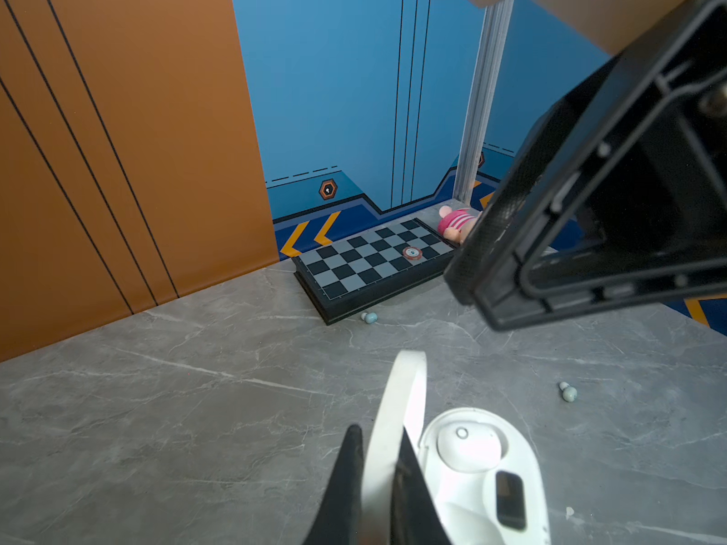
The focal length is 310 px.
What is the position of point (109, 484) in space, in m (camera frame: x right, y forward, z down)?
(-0.276, 0.350, 0.217)

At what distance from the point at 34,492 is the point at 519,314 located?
0.52 metres

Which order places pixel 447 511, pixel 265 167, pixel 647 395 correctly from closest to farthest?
pixel 447 511 → pixel 647 395 → pixel 265 167

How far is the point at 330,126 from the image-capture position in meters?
0.62

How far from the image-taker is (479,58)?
739 mm

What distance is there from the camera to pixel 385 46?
0.60 m

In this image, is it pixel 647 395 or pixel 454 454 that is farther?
pixel 647 395

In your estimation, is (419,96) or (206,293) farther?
(419,96)

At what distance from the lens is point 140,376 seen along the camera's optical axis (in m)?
0.45

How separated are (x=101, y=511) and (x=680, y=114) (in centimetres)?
50.7

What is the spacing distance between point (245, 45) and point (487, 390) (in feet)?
1.99

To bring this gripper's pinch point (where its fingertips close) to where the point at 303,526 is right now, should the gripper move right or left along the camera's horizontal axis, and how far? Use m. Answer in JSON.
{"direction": "left", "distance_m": 0.064}

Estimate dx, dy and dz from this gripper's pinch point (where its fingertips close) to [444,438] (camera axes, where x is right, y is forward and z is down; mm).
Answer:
(25, 12, 5)

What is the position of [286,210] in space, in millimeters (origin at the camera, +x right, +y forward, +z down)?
(-162, 649, -124)

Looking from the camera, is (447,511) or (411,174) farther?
(411,174)

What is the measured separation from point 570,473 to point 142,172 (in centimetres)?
69.3

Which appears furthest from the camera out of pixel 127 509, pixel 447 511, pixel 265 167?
pixel 265 167

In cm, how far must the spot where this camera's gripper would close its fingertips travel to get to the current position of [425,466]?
2.1

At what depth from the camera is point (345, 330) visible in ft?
1.68

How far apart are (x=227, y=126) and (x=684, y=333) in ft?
2.77

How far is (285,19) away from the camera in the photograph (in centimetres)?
48.8

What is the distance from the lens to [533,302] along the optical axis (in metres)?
0.08

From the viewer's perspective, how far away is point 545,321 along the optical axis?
0.272ft

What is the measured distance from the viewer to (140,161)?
469mm

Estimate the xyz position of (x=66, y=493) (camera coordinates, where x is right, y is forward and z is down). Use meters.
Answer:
(-0.316, 0.343, 0.221)

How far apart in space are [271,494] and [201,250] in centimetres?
41.4

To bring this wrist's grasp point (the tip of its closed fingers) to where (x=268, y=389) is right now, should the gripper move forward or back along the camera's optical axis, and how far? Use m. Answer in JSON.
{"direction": "forward", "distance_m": 0.338}
